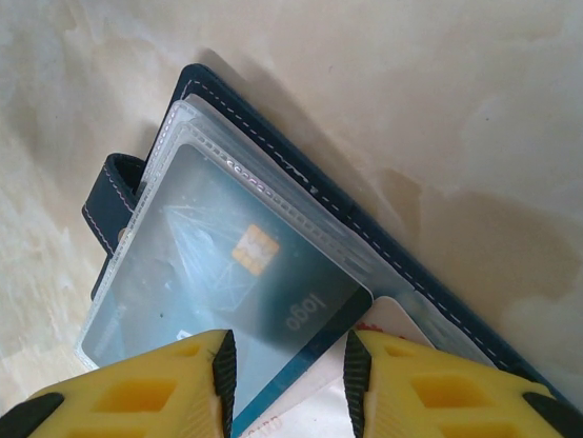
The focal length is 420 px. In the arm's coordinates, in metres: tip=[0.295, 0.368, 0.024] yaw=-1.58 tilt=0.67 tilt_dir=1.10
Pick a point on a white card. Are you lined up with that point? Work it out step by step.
White card: at (399, 322)
Spot straight below the gripper: (298, 347)
Offset right in the picture ≈ 0.022 m
Offset up in the picture ≈ 0.010 m
Picture right, in the arm's axes = (cos(yaw), sin(yaw)) = (cos(-1.58), sin(-1.58)) = (-0.009, -1.000)
Picture up, in the arm's axes = (-sin(yaw), cos(yaw)) = (1.000, -0.009)
Move = offset right * picture right + offset up * picture up = 0.022 * (-0.009, -1.000) + 0.010 * (1.000, -0.009) = (0.010, -0.022) m
Target = tip + move = (0.295, 0.368) + (0.010, -0.022) = (0.305, 0.346) m
Length of the move = sqrt(0.010^2 + (-0.022)^2) = 0.024 m
Lined up (within 0.02 m)? 0.024 >= 0.02, so no
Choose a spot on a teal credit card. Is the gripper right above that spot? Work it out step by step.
Teal credit card: at (219, 262)
Spot straight below the gripper: (298, 347)
Offset right in the picture ≈ -0.019 m
Offset up in the picture ≈ 0.019 m
Picture right, in the arm's axes = (cos(yaw), sin(yaw)) = (cos(-1.58), sin(-1.58)) = (-0.009, -1.000)
Picture up, in the arm's axes = (-sin(yaw), cos(yaw)) = (1.000, -0.009)
Move = offset right * picture right + offset up * picture up = -0.019 * (-0.009, -1.000) + 0.019 * (1.000, -0.009) = (0.019, 0.019) m
Target = tip + move = (0.295, 0.368) + (0.019, 0.019) = (0.314, 0.387) m
Length of the move = sqrt(0.019^2 + 0.019^2) = 0.027 m
Lined up (within 0.02 m)? 0.027 >= 0.02, so no
